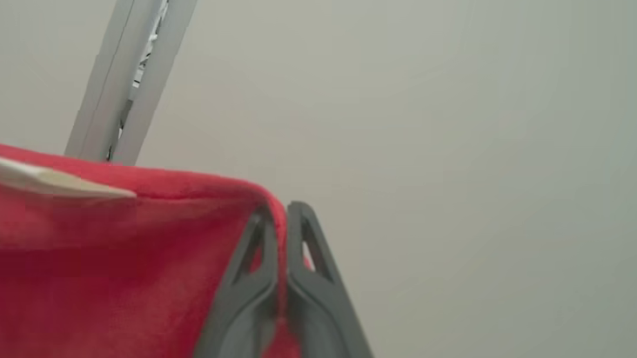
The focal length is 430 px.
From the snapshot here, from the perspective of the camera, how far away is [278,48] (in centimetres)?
39.2

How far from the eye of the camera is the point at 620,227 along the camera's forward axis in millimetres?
392

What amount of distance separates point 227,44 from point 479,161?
0.827 ft

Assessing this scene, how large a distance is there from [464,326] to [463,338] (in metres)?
0.01

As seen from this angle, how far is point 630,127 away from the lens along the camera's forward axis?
0.39m

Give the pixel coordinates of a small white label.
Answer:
(32, 178)

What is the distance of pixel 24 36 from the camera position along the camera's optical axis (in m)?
0.40

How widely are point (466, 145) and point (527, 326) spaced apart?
0.17 meters

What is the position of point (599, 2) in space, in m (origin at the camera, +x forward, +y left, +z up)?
(0.378, -0.240, 0.152)

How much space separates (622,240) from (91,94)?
505mm

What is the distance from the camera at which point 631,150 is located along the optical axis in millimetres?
386

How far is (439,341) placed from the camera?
0.41 meters

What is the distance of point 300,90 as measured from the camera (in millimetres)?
393

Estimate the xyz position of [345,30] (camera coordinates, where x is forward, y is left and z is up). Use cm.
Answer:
(38.8, -2.4, 13.5)

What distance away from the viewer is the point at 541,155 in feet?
1.27
